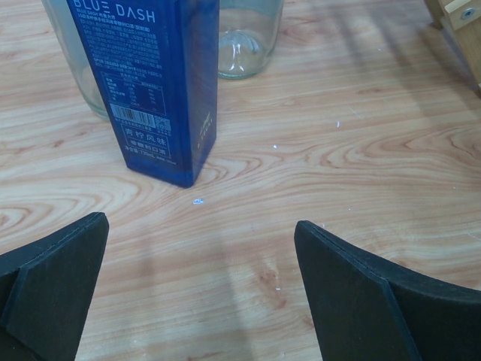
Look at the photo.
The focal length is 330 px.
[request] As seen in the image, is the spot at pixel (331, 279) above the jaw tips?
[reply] no
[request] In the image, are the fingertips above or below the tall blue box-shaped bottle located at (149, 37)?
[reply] below
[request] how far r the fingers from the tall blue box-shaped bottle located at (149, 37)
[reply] 0.090 m
